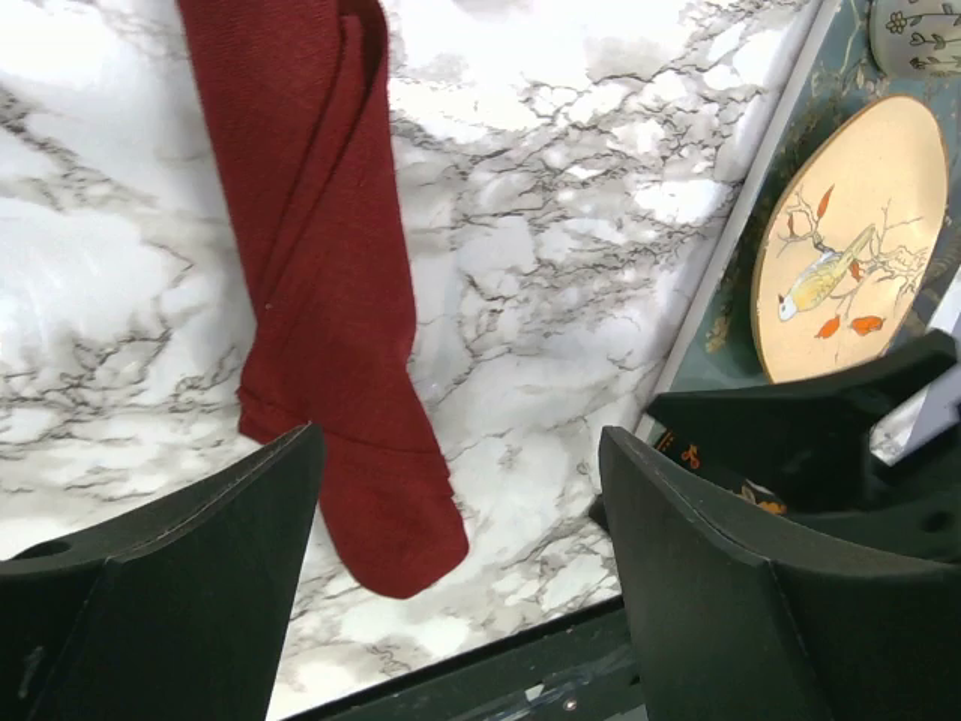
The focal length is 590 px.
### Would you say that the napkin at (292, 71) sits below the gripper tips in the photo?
no

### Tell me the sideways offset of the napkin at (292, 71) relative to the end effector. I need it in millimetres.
left by 55

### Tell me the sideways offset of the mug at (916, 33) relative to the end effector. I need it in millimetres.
right by 255

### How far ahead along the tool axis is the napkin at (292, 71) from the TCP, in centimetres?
10.9

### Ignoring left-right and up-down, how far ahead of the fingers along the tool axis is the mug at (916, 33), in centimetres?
28.0

